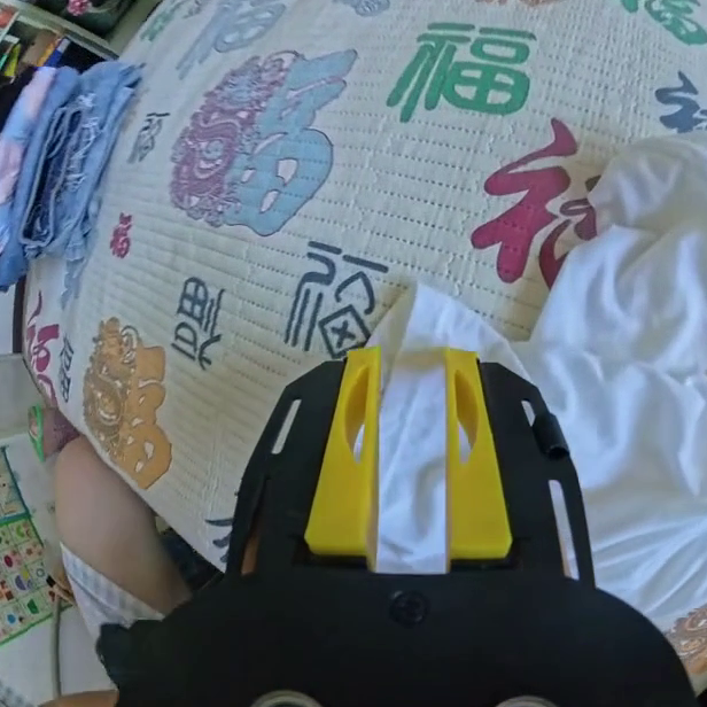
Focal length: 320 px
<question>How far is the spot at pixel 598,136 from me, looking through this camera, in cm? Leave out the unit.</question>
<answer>11.8</answer>
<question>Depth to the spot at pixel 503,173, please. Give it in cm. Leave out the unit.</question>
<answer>14.3</answer>
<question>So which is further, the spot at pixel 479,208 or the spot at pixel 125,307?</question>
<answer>spot at pixel 125,307</answer>
